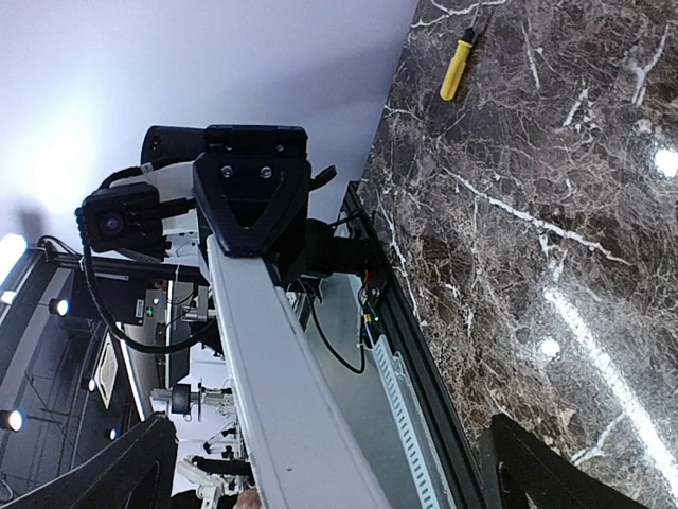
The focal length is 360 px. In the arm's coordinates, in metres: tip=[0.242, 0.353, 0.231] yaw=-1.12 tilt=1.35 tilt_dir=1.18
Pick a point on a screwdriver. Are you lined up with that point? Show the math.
Screwdriver: at (464, 45)
Where the gripper would land if lowered vertically: (655, 374)
Gap right in the image ≈ -0.089 m
Gap up in the image ≈ 0.390 m
Image right, in the arm's axes = (cos(yaw), sin(yaw)) = (cos(-1.12), sin(-1.12)) = (0.436, -0.900)
Image up, in the arm's axes = (-sin(yaw), cos(yaw)) = (0.900, 0.436)
Move = gap right × image right + gap up × image up = -0.089 × (0.436, -0.900) + 0.390 × (0.900, 0.436) = (0.312, 0.250) m
Goal = tip + move = (0.242, 0.353) + (0.312, 0.250) = (0.554, 0.603) m
Distance to move = √(0.312² + 0.250²) = 0.400 m
Lined up (within 0.02 m)? 0.400 ≥ 0.02, so no
